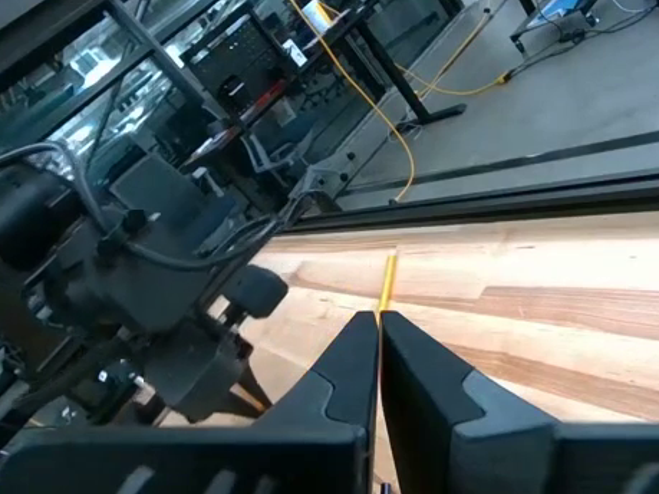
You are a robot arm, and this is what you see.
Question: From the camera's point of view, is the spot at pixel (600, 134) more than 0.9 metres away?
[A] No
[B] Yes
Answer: [B] Yes

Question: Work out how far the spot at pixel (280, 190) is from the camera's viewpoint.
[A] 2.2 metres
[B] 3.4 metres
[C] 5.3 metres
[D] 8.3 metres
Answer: [B] 3.4 metres

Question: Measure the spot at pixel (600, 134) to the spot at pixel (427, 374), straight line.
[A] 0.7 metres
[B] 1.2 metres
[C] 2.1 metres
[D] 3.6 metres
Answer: [C] 2.1 metres

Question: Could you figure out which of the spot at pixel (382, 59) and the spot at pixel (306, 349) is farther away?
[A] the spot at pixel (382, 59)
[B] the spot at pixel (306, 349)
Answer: [A] the spot at pixel (382, 59)

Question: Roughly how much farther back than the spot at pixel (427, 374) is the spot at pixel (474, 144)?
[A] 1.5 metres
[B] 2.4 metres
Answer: [B] 2.4 metres

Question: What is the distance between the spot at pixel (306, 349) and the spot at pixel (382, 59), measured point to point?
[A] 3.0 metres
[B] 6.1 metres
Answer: [A] 3.0 metres

